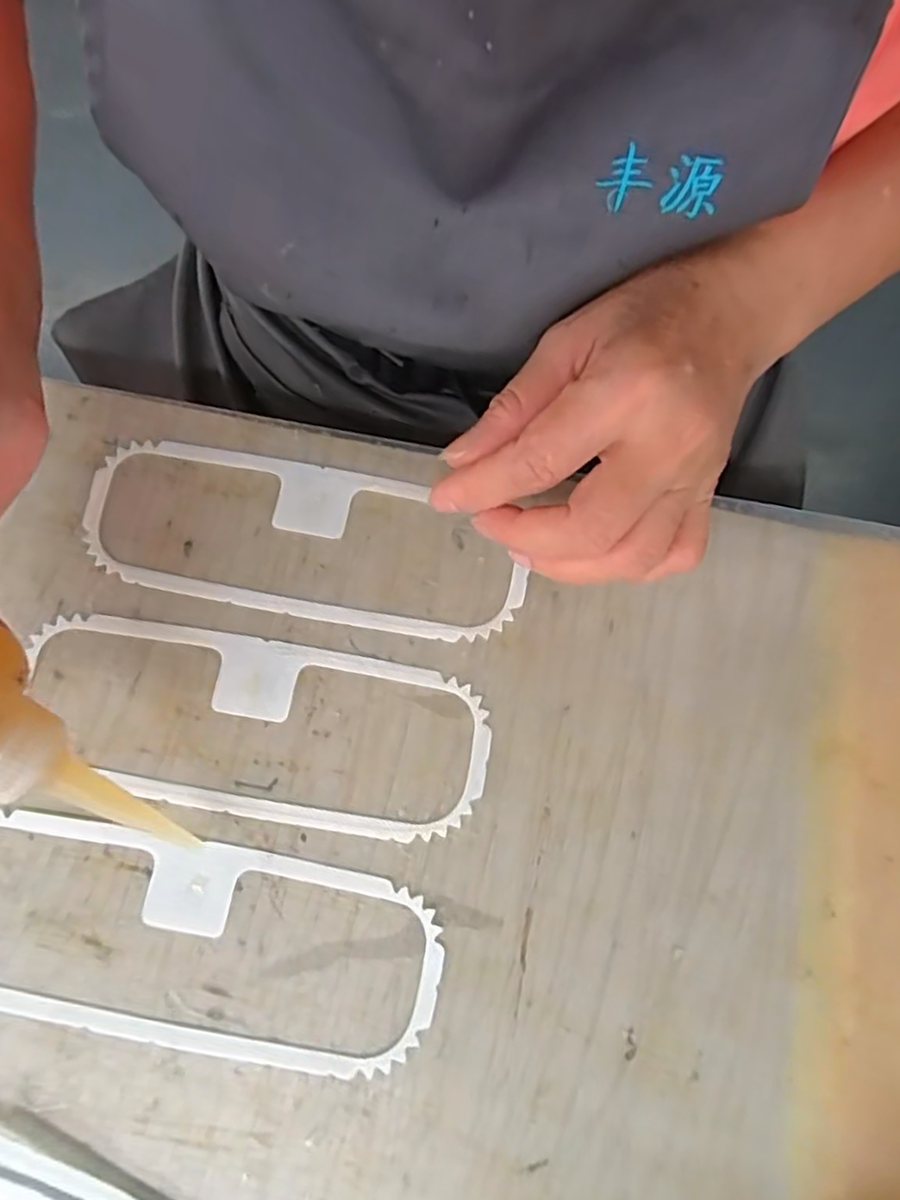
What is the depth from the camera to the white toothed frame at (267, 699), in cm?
26.4
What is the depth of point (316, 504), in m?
0.28
